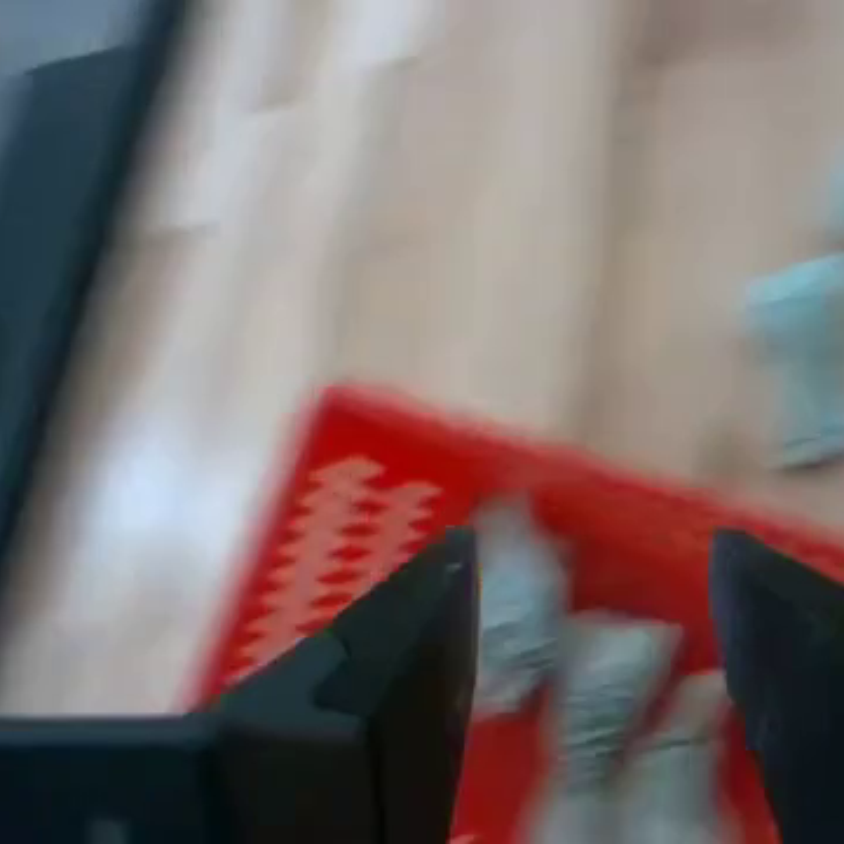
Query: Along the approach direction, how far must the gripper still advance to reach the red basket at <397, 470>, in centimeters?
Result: 10.3 cm.
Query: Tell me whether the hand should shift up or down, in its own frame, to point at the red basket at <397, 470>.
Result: Down.
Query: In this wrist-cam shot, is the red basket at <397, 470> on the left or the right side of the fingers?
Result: Left.
